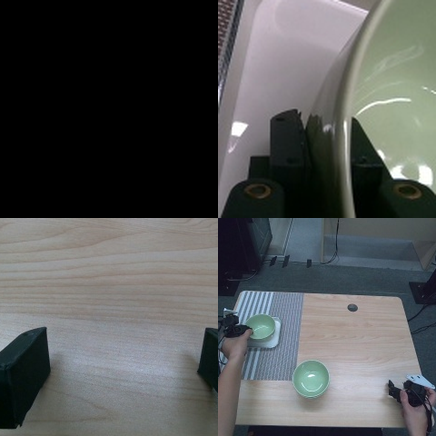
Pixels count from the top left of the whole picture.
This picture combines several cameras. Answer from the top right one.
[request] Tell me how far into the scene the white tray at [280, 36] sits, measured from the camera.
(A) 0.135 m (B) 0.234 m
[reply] A
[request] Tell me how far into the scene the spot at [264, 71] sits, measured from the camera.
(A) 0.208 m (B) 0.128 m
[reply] B
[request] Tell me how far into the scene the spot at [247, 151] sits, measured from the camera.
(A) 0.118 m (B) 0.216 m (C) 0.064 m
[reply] A
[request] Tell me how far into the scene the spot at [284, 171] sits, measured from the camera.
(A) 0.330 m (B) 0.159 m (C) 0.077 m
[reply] C
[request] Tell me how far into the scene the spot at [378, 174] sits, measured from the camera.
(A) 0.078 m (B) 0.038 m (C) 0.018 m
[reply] A
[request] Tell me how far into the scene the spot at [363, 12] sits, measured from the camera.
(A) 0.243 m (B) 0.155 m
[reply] B
